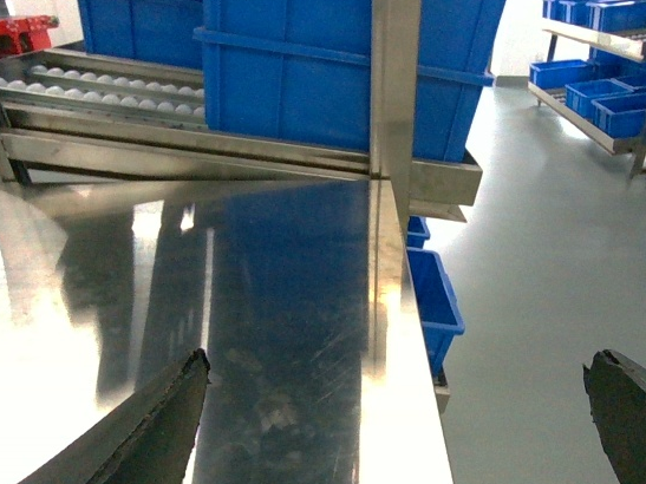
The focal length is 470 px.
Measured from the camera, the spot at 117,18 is 118 centimeters away.
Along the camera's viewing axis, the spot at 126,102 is 99 centimeters out.
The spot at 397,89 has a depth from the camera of 69 centimeters.
